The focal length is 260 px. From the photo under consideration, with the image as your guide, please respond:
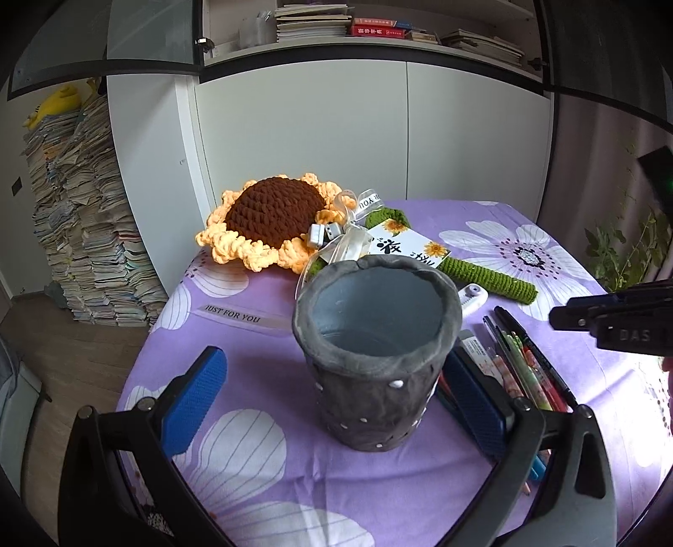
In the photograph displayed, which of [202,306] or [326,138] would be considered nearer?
[202,306]

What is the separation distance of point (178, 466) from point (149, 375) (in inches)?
3.75

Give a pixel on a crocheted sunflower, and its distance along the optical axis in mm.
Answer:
(269, 215), 280 mm

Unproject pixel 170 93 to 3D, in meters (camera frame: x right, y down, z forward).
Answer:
(-0.386, -0.418, 0.386)

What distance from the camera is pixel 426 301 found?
114 mm

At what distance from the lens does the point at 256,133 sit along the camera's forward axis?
540 millimetres

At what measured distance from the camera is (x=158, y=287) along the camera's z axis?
2.595 feet

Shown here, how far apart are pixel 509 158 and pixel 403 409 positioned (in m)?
0.821

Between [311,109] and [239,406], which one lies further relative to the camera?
[311,109]

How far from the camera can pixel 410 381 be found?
0.083m

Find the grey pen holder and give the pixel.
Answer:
[374, 358]

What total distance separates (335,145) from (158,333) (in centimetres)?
55.3

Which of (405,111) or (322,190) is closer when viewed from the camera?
(322,190)

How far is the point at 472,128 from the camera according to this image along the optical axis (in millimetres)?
555

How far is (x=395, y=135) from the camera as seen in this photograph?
1.867 ft

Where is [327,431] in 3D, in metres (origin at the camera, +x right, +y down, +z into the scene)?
(-0.007, 0.103, 0.148)

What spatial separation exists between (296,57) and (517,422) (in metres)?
0.704

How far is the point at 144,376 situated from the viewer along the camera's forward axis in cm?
17.4

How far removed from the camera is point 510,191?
2.196 feet
